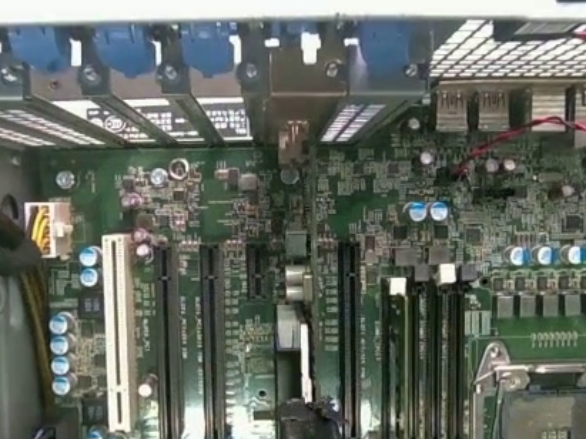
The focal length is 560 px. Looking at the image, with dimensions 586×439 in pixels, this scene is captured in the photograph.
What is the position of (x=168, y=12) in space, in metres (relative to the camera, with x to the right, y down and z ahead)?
(-0.022, -0.037, 0.101)

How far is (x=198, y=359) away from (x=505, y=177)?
162mm

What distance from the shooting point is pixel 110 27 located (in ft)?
0.420

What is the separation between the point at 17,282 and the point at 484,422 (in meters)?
0.220

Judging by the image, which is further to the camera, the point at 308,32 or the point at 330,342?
the point at 330,342

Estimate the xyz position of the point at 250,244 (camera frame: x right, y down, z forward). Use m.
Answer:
(-0.019, 0.011, 0.252)

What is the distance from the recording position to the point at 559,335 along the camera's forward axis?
259 mm

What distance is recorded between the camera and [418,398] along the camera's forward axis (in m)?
0.255

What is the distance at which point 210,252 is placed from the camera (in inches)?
9.95

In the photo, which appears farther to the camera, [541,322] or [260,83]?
[541,322]

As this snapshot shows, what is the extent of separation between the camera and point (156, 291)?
252mm

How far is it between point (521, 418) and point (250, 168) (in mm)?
170

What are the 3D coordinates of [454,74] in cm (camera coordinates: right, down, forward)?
(6.1, -5.5, 21.5)

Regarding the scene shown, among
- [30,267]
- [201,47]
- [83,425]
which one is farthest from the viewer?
[83,425]

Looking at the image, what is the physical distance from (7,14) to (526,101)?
20.0 cm

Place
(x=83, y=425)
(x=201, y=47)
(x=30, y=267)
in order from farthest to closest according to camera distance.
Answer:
(x=83, y=425)
(x=30, y=267)
(x=201, y=47)

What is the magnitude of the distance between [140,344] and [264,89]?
152 mm

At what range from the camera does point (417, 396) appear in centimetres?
25.5

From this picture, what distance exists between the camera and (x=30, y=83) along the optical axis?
0.472ft

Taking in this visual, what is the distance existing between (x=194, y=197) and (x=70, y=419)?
0.112 metres

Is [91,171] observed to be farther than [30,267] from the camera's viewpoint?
Yes

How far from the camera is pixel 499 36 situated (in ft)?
0.421

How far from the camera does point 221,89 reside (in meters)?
0.153
